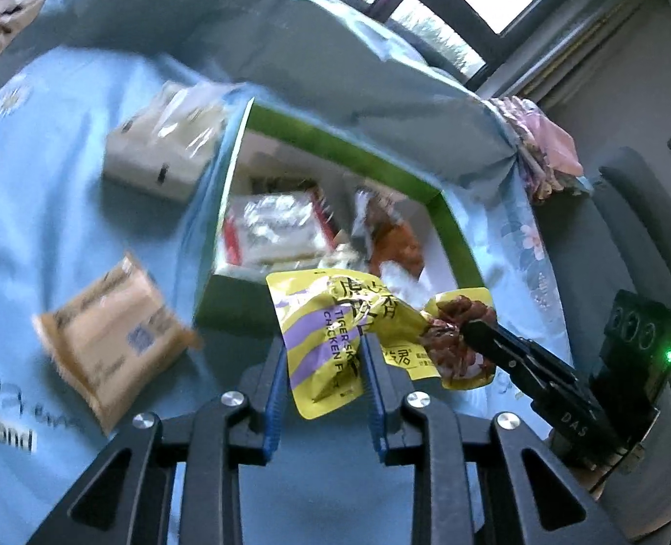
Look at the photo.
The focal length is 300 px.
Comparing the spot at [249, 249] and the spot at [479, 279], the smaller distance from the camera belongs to the spot at [249, 249].
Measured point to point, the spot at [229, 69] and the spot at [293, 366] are 47 centimetres apart.
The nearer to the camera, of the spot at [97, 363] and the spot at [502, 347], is the spot at [97, 363].
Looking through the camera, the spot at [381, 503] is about 17 centimetres away.
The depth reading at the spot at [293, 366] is 11 centimetres.
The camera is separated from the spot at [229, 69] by 38 centimetres.
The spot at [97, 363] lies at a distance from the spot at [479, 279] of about 34 centimetres.
